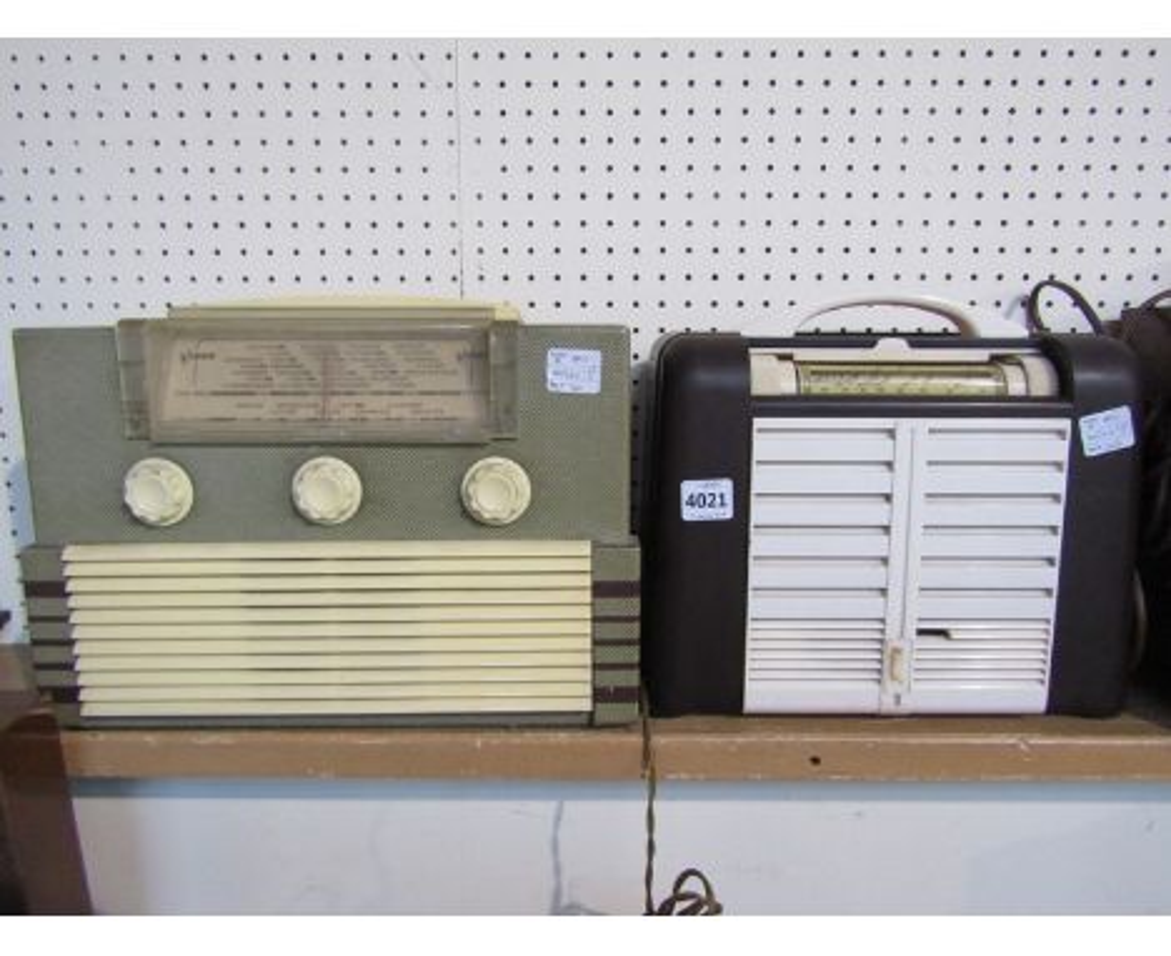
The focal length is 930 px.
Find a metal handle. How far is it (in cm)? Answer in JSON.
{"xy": [929, 306], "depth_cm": 67.7}
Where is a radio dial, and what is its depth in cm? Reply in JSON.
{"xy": [496, 491], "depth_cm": 58.7}
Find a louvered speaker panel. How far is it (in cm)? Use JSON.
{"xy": [334, 626], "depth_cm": 61.3}
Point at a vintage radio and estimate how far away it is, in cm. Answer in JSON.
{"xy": [331, 516], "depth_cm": 58.9}
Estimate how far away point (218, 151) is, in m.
0.759
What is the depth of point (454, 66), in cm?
74.6
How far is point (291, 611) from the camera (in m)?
0.610
